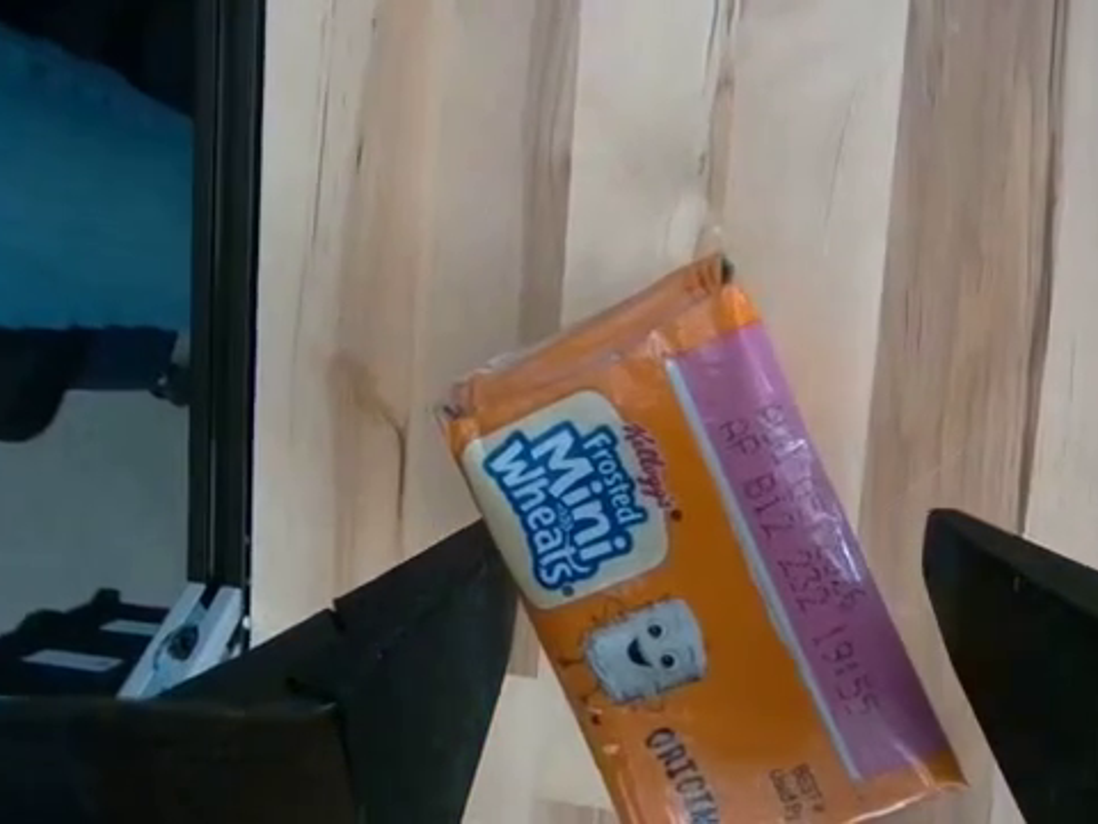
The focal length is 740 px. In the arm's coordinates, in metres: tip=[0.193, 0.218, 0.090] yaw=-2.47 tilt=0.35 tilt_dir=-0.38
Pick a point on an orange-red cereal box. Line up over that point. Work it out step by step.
Orange-red cereal box: pixel (630, 442)
Where the gripper would land: (731, 538)
Gap right in the image ≈ -0.010 m
Gap up in the image ≈ 0.016 m
Image right, in the arm's axes = (cos(yaw), sin(yaw)) = (cos(-2.47), sin(-2.47)) = (-0.783, -0.622)
Image up, in the arm's axes = (-sin(yaw), cos(yaw)) = (0.622, -0.783)
Move = gap right * image right + gap up * image up = -0.010 * (-0.783, -0.622) + 0.016 * (0.622, -0.783) = (0.018, -0.006) m
Target = tip + move = (0.193, 0.218) + (0.018, -0.006) = (0.211, 0.212) m
Distance to move = sqrt(0.018^2 + (-0.006)^2) = 0.019 m
Already lined up (within 0.02 m)? 0.019 < 0.02, so yes
